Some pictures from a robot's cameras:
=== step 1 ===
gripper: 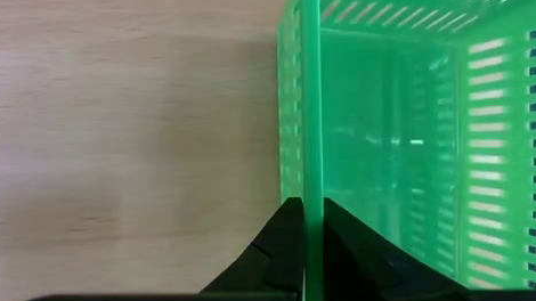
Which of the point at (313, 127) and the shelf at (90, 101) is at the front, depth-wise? the point at (313, 127)
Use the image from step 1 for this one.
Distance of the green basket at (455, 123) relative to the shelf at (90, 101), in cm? about 15.5 cm
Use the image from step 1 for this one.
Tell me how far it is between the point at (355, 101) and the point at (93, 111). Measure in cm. about 10.2 cm
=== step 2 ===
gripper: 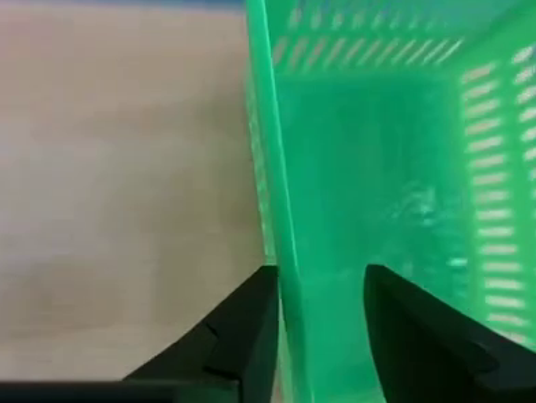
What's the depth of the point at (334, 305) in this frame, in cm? about 16.6 cm
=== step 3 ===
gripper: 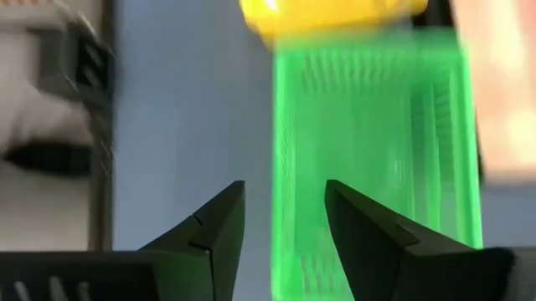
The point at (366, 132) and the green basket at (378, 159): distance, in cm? about 2.2 cm
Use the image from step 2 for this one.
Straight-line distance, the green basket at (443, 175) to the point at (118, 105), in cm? about 12.8 cm
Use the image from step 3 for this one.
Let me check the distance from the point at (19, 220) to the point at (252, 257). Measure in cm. about 18.4 cm
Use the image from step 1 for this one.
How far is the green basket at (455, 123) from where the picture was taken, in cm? about 17.3 cm
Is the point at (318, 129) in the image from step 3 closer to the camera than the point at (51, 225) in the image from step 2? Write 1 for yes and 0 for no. 0
